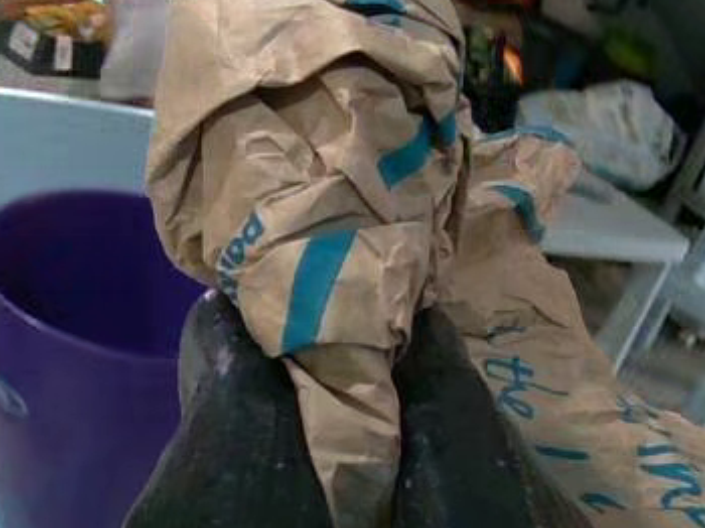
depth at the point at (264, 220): 7.8 cm
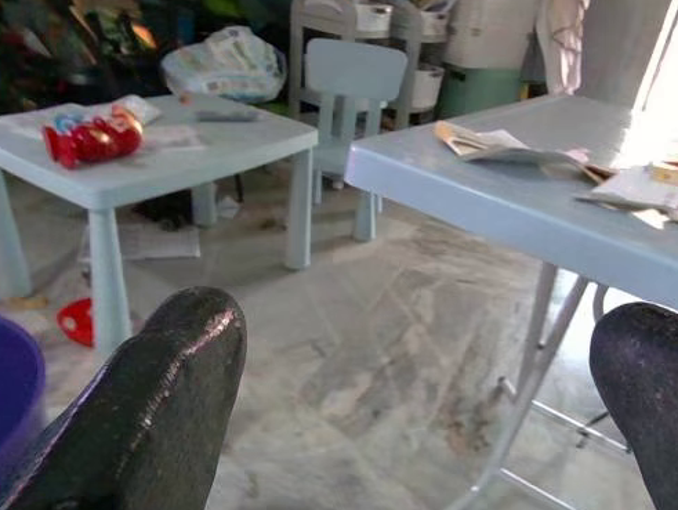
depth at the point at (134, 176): 114.4 cm
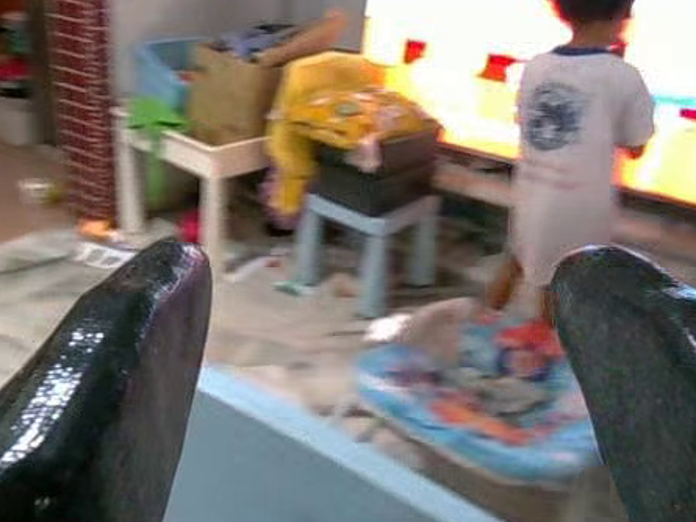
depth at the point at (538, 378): 123.5 cm
